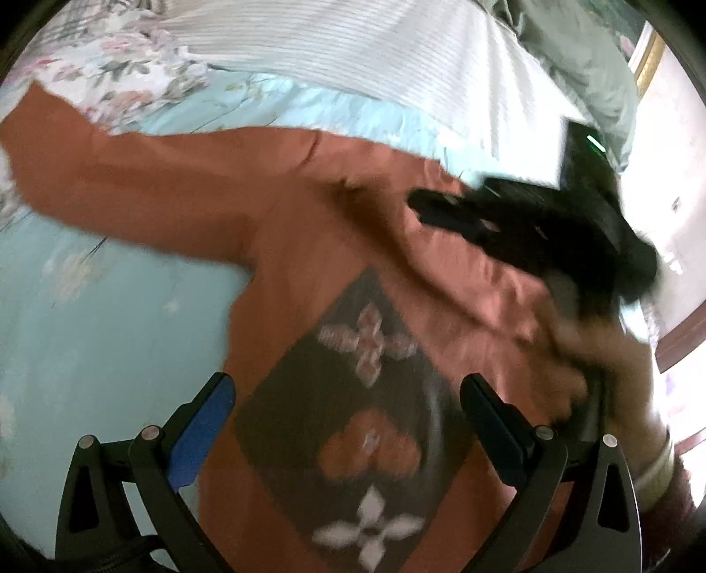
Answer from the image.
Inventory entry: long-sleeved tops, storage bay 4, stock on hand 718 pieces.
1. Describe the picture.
A patterned, long-sleeved garment lies spread on a pale blue surface, with gripper jaws in front and a hand holding a black device at the right.
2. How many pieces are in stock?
There are 718 pieces in stock.
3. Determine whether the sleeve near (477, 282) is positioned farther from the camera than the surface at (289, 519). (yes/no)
Yes
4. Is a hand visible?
Yes, on the right.
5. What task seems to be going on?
Someone seems to be arranging or folding a garment with hand-held grippers.
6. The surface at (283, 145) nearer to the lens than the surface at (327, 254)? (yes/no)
No
